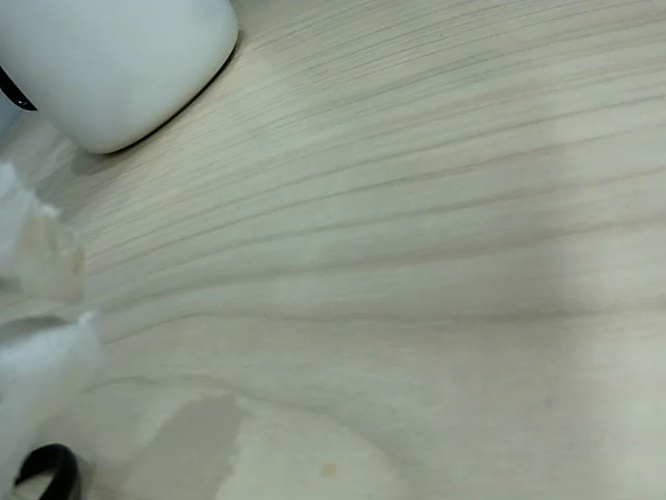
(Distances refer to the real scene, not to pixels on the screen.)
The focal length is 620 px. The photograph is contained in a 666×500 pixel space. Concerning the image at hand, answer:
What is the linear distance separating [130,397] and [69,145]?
204mm

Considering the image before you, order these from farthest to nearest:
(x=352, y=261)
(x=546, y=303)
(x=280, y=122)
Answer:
1. (x=280, y=122)
2. (x=352, y=261)
3. (x=546, y=303)

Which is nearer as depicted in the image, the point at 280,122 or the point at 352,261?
the point at 352,261

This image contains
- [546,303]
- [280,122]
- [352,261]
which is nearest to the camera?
[546,303]

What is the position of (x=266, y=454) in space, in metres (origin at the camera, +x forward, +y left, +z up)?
(0.082, 0.013, -0.026)

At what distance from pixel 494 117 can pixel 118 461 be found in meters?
0.091

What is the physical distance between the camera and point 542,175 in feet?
0.296

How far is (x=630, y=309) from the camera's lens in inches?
2.68

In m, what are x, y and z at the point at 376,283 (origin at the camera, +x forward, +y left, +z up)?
(0.094, -0.002, -0.003)

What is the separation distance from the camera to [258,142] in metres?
0.147

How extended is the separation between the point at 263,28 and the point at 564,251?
170 millimetres

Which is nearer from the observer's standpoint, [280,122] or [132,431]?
[132,431]

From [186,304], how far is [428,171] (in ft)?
0.172

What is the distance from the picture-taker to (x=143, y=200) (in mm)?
162

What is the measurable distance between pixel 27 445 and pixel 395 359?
92 mm

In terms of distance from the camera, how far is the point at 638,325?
0.216 feet

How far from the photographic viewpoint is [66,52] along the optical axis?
15.5 centimetres

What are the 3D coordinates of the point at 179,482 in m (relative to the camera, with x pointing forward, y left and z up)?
(0.086, 0.028, -0.034)

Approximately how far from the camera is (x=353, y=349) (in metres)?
0.087

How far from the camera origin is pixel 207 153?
0.158m

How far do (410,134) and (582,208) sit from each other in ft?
0.141

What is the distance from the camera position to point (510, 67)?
0.114 meters

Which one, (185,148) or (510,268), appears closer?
(510,268)
